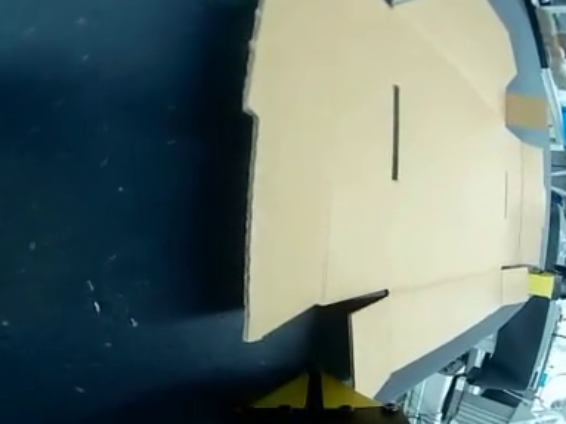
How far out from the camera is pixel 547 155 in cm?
47.8

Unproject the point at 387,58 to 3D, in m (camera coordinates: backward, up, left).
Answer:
(-0.121, 0.070, -0.044)

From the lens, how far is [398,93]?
0.412 ft

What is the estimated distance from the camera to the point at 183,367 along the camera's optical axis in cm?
7.2

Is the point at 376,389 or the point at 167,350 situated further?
the point at 376,389

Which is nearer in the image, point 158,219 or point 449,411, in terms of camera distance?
point 158,219

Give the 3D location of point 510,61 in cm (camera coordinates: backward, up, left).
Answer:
(-25.6, 19.0, -24.8)

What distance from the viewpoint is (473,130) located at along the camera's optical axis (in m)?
0.182

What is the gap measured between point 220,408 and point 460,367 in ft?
5.784

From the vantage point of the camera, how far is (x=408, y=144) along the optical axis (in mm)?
131

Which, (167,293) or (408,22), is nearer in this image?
(167,293)

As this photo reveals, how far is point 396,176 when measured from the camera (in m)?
0.124

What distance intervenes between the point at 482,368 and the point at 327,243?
50.75 inches

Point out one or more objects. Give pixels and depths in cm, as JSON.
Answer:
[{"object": "box", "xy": [390, 124], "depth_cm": 12.1}]

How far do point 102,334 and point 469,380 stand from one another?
4.465 ft

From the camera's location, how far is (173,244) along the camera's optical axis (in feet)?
0.236

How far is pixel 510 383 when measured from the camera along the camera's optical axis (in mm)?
813
